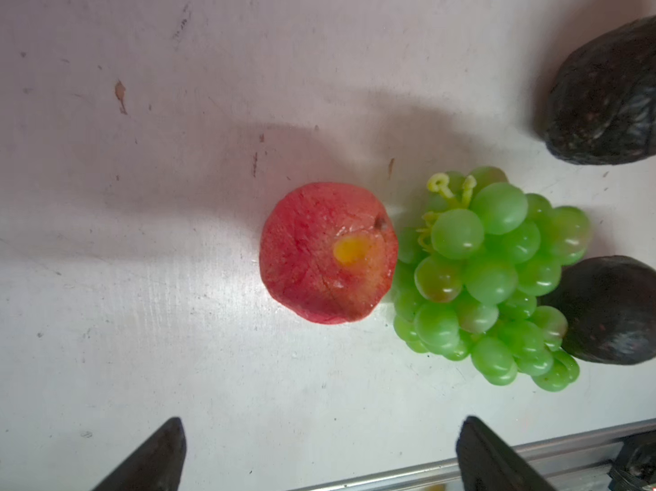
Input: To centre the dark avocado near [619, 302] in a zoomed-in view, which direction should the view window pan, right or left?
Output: Right.
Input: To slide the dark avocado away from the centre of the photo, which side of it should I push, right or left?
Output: Left.
